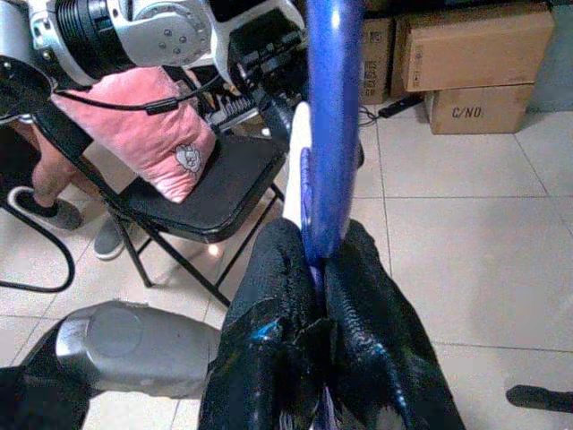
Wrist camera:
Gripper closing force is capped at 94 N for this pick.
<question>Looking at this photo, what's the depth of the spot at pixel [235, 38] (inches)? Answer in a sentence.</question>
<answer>The depth is 8.8 in.</answer>
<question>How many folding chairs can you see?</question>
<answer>I can see one folding chair.</answer>
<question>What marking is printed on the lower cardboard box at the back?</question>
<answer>It has "C/NO." printed on it in dark letters.</answer>
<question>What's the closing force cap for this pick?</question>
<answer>The closing force is capped at 94 N.</answer>
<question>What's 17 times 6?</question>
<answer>102</answer>
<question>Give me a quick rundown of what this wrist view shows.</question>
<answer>Black gripper fingers are holding a long blue and white object upright in the middle of the view. Behind it there's a black folding chair with a pink cushion, parts of a white and black robot arm, and cardboard boxes on a light tiled floor. Someone's leg and shoes are partly visible on the left.</answer>
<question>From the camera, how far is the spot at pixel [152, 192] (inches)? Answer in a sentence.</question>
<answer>That's 37.3 in.</answer>
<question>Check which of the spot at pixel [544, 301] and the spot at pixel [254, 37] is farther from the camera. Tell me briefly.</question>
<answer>The spot at pixel [544, 301].</answer>
